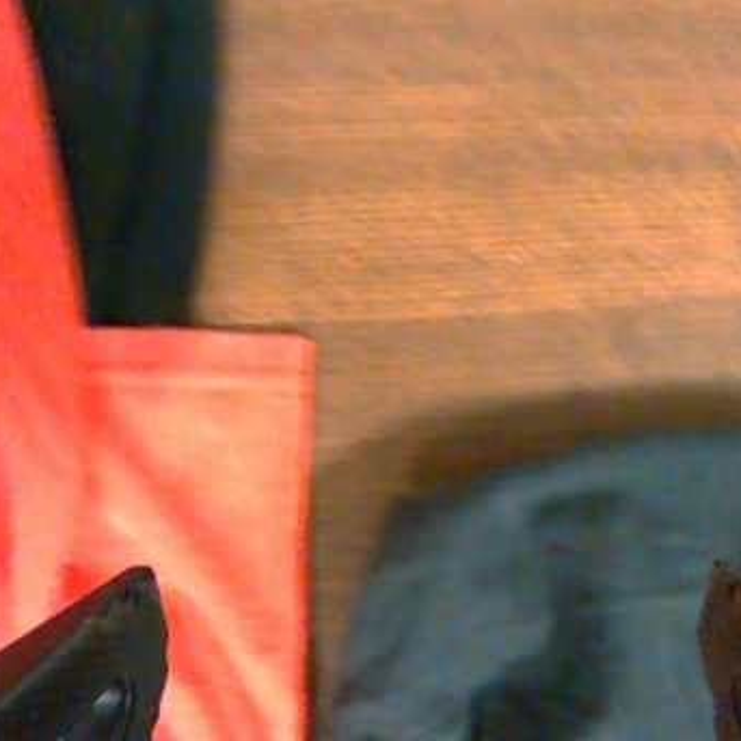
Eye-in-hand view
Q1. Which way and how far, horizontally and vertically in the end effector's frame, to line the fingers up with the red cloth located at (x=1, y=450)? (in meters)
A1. Left 0.103 m, then down 0.021 m

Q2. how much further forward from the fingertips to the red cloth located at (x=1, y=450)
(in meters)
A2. 0.067 m

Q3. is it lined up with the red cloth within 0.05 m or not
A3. No

